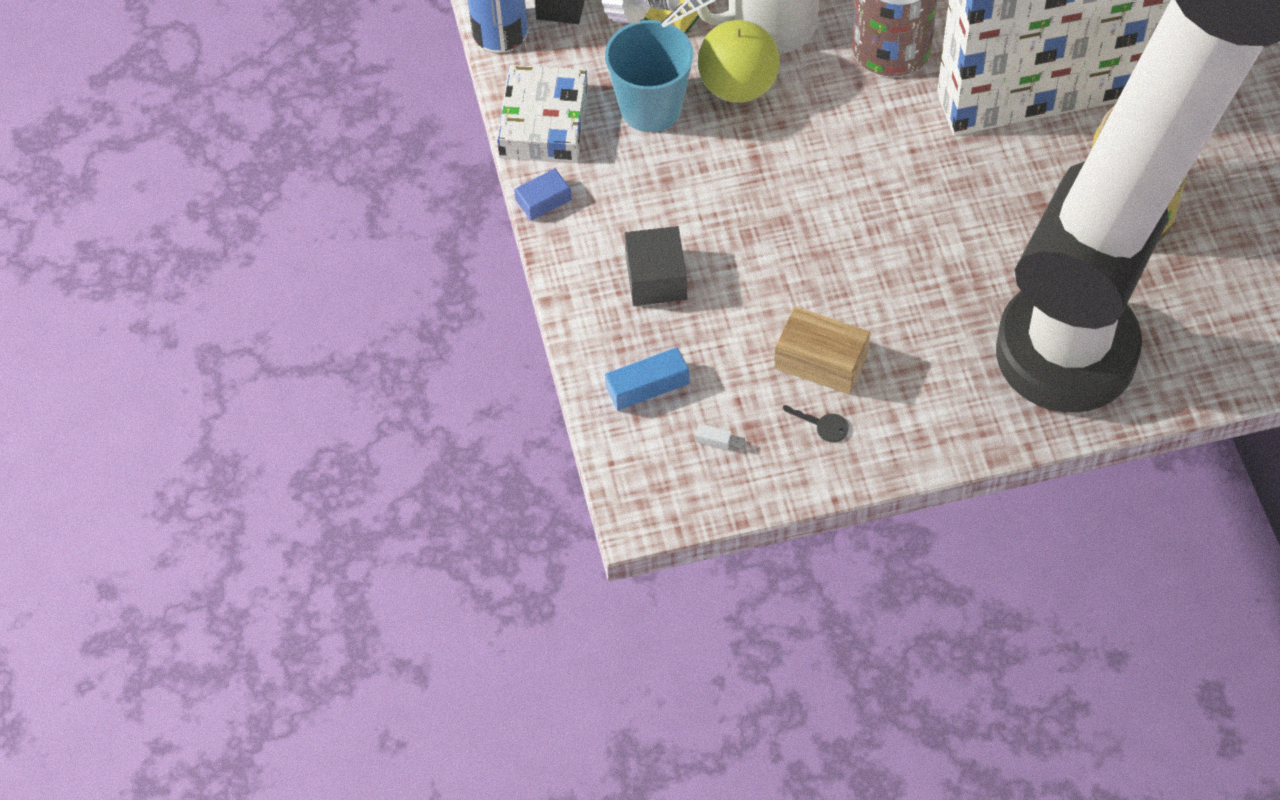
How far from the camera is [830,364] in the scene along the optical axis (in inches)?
78.99

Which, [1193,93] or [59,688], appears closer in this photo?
[1193,93]

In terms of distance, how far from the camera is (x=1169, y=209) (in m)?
2.06

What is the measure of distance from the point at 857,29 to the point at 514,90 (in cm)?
31.8

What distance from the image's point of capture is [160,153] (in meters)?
3.21

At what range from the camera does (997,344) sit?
80.16 inches

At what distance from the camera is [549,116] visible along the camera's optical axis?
7.089 ft

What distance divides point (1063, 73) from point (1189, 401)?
0.32 m

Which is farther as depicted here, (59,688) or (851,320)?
(59,688)

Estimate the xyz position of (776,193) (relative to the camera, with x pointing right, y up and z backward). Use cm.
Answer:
(12.2, 18.5, -214.5)

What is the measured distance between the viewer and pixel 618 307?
2085mm

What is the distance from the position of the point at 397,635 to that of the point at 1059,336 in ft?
3.66

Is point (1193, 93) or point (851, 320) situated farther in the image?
point (851, 320)

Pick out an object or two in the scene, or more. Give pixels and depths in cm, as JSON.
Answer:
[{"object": "cup", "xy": [649, 73], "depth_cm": 219.8}, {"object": "plug", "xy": [718, 437], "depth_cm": 199.9}]

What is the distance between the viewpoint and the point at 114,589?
286.8cm

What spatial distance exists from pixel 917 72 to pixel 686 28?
0.22 metres

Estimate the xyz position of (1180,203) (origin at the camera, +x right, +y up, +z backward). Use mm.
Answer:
(481, 175, -2128)

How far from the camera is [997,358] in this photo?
6.693 ft
